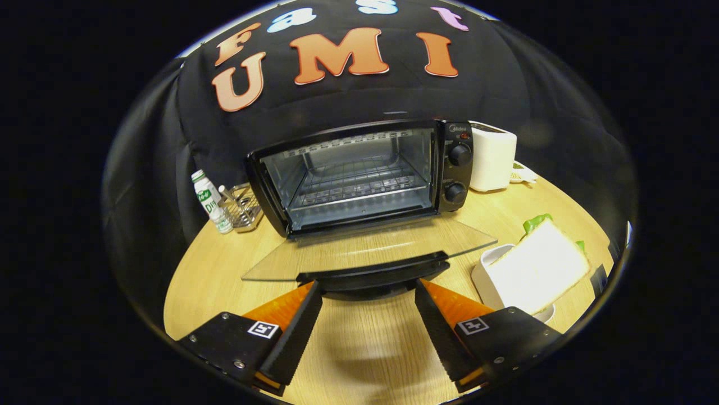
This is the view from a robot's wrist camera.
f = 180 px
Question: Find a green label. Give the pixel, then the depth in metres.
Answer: (210,201), 0.313 metres

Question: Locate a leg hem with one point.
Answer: can't see any leg hem

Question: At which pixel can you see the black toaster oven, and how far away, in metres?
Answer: (455,169), 0.237 metres

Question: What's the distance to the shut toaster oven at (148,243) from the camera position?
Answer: shut toaster oven not found

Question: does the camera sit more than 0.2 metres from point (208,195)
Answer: yes

